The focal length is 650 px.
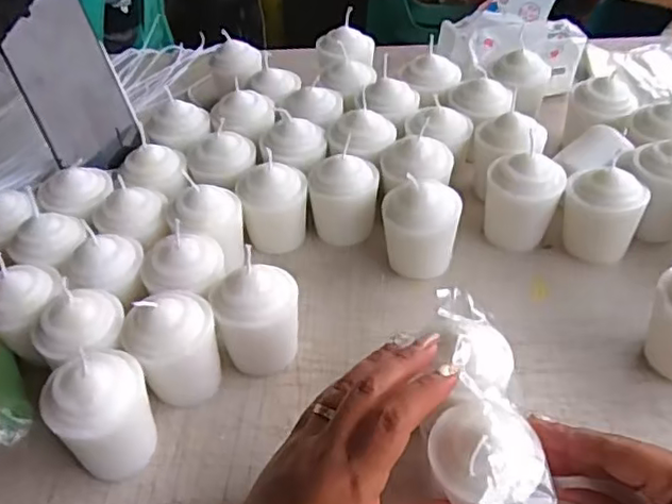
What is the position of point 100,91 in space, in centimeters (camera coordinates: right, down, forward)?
(-20.3, -13.8, 54.9)

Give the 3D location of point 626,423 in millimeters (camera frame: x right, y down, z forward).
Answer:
(178, 106, 407)

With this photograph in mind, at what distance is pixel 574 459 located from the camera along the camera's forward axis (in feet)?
1.092

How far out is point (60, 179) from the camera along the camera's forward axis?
1.658 ft

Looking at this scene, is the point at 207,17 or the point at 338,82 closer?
the point at 338,82

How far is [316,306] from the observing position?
0.494 m

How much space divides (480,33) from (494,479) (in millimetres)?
478

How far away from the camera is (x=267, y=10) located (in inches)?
85.10

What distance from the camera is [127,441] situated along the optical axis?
1.205 ft

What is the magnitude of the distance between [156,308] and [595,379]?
28.7 centimetres

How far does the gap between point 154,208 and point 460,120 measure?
269 mm

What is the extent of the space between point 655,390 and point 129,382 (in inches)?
12.95

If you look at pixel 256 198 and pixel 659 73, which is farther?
pixel 659 73

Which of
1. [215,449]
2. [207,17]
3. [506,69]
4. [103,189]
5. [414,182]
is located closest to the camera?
[215,449]

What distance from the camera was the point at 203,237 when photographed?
0.448 m

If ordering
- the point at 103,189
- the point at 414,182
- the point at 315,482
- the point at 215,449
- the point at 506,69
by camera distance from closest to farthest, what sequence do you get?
the point at 315,482, the point at 215,449, the point at 414,182, the point at 103,189, the point at 506,69

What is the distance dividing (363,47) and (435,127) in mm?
164

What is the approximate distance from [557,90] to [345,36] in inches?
8.79

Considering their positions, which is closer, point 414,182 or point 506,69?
point 414,182

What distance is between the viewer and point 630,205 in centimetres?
48.5

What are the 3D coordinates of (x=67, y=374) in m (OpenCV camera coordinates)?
(-0.151, 0.069, 0.357)

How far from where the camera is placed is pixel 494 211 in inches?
20.19

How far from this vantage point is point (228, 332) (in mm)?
421
